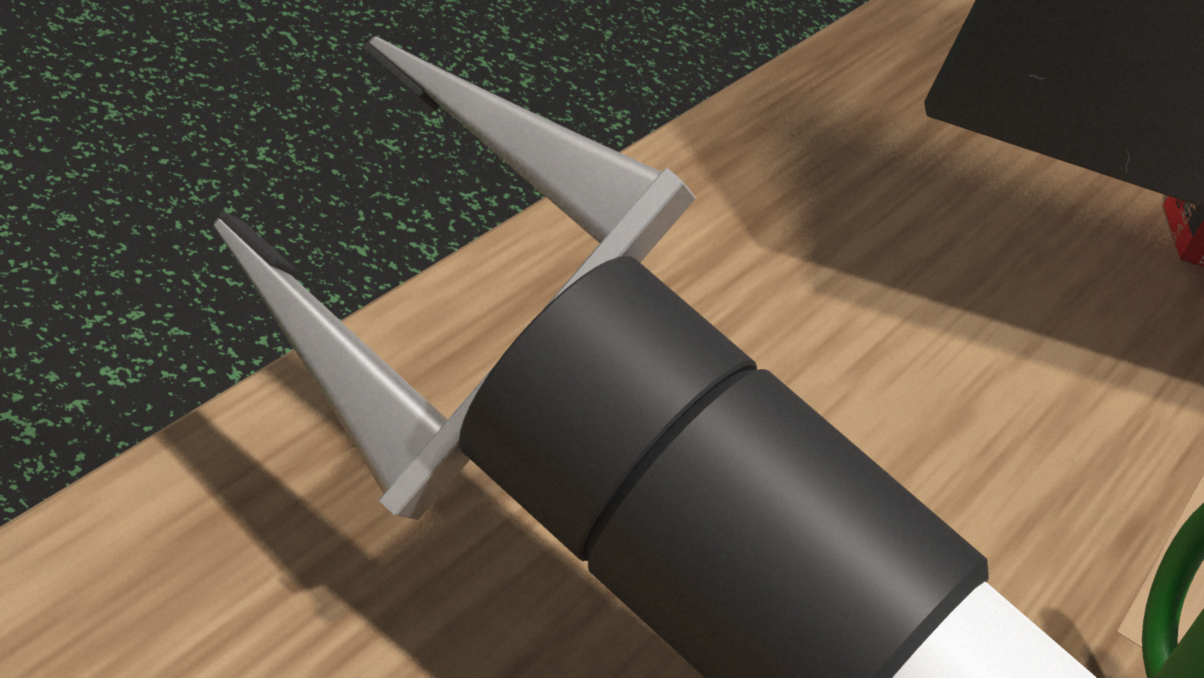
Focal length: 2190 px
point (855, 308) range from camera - 0.747m.
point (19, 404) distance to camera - 1.829m.
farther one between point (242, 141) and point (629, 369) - Point (242, 141).
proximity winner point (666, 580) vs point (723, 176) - Point (666, 580).
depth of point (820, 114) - 0.848m.
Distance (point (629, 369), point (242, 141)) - 1.799m.
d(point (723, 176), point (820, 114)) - 0.080m.
